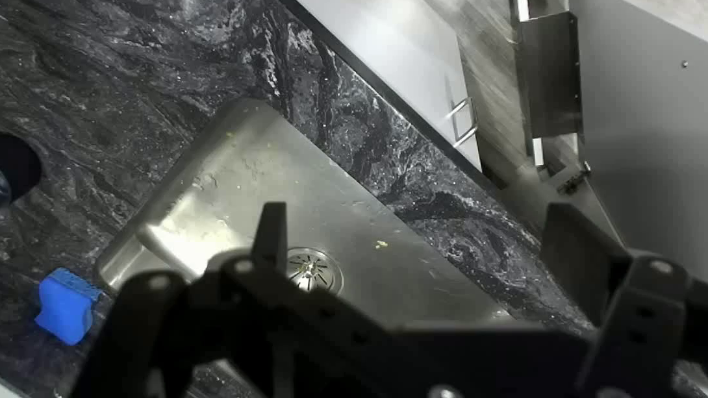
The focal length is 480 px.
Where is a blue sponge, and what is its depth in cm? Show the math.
Location: (67, 307)
Edges: (38, 290), (93, 322)
Apparent size = √((93 − 38)² + (322 − 290)²) = 64 px
Physical size ≈ 8.6 cm
Depth = focal length × physical size ÷ apparent size = 480 × 8.6 ÷ 64 = 64.5 cm
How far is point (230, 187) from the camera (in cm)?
71.2
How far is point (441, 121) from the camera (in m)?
0.56
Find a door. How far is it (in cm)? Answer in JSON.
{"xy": [664, 126], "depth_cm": 65.3}
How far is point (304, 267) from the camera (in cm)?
78.4
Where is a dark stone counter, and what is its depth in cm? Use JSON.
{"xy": [164, 28], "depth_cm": 46.4}
